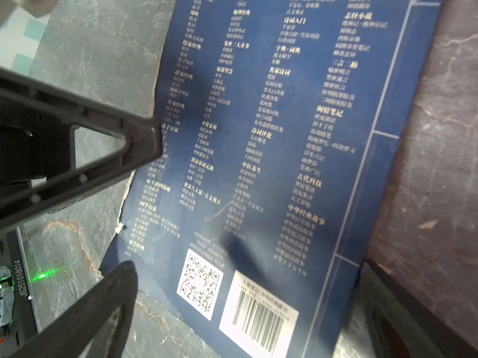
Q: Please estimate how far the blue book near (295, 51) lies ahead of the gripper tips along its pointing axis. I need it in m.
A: About 0.071 m along the axis.
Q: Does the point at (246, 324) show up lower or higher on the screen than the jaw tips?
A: The point at (246, 324) is lower in the photo.
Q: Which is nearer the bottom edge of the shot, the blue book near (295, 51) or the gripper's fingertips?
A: The gripper's fingertips are nearer the bottom of the shot than the blue book near (295, 51).
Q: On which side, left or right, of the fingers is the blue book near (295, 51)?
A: Right!
